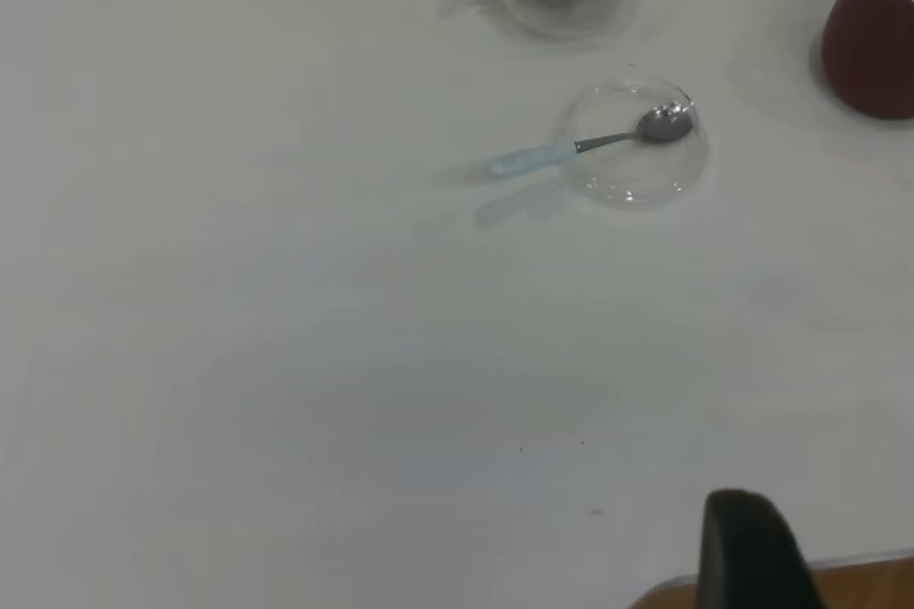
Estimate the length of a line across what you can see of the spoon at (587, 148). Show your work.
Actual size ≈ 12.2 cm
Endpoints: (496, 177), (690, 117)
Apparent size = sqrt((690 - 496)^2 + (177 - 117)^2) = 203 px
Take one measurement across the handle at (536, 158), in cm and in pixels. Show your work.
Actual size ≈ 5.3 cm
Endpoints: (489, 171), (577, 147)
Apparent size = sqrt((577 - 489)^2 + (171 - 147)^2) = 91 px
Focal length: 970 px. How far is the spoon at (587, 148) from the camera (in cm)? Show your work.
Depth = focal length * actual size / apparent size = 970 * 12.2 / 203 = 58.3 cm
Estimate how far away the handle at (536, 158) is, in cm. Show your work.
Depth = focal length * actual size / apparent size = 970 * 5.3 / 91 = 56.5 cm
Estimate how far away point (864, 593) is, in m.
1.362
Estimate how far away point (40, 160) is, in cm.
54.1
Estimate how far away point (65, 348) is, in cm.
49.3
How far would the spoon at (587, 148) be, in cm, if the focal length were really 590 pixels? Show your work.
Depth = focal length * actual size / apparent size = 590 * 12.2 / 203 = 35.5 cm
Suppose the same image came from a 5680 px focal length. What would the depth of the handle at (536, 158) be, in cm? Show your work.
Depth = focal length * actual size / apparent size = 5680 * 5.3 / 91 = 330.8 cm
